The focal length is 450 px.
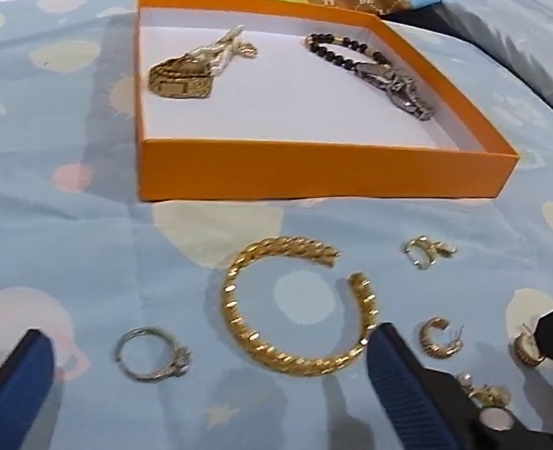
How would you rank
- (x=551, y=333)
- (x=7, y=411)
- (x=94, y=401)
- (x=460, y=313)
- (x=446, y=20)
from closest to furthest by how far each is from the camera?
(x=7, y=411) < (x=94, y=401) < (x=551, y=333) < (x=460, y=313) < (x=446, y=20)

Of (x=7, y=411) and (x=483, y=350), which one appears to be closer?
(x=7, y=411)

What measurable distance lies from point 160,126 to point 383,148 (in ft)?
0.374

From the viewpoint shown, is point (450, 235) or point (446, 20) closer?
point (450, 235)

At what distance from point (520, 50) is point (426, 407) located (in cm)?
48.2

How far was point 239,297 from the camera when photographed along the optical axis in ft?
0.533

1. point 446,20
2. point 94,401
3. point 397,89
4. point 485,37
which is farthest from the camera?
point 446,20

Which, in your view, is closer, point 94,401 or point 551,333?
point 94,401

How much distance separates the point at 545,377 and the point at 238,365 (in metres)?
0.138

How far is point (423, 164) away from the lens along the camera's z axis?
0.208 meters

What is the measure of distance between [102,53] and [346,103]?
0.169 m

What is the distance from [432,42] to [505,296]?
34.1 cm

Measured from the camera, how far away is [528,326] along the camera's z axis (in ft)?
0.599

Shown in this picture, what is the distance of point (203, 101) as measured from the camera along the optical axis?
250 mm

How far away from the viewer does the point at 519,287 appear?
19.9cm

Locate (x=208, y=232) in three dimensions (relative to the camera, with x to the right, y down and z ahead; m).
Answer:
(-0.028, 0.003, 0.181)

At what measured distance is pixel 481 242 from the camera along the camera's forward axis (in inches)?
8.49

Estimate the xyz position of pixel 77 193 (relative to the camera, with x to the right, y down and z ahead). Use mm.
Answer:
(-86, -13, 179)

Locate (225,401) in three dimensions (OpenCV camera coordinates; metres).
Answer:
(-0.015, 0.057, 0.134)

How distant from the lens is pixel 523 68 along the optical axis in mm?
424

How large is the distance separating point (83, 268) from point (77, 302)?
0.050ft

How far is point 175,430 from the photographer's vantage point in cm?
12.4

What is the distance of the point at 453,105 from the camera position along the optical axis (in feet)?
0.920
